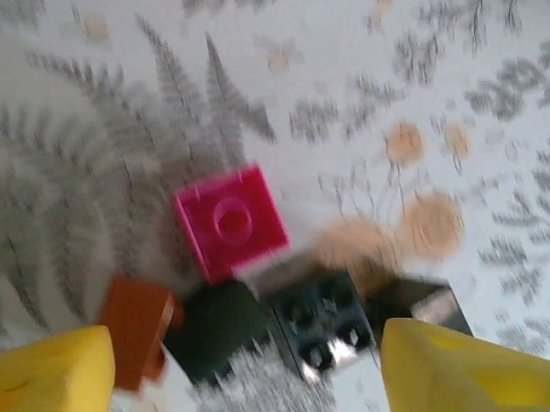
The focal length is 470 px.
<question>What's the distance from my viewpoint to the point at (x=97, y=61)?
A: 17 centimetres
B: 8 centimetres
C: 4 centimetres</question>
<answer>A</answer>
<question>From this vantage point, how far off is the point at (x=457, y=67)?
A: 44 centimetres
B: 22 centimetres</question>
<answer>B</answer>
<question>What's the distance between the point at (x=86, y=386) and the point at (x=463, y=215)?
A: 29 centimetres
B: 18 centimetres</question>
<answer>B</answer>
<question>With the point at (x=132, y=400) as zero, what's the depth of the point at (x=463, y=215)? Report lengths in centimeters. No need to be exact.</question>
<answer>5 centimetres.</answer>
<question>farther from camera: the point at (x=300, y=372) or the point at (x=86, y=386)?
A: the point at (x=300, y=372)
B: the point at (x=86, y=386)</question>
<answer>A</answer>
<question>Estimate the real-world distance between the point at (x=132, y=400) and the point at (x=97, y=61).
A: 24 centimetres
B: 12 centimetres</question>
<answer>B</answer>
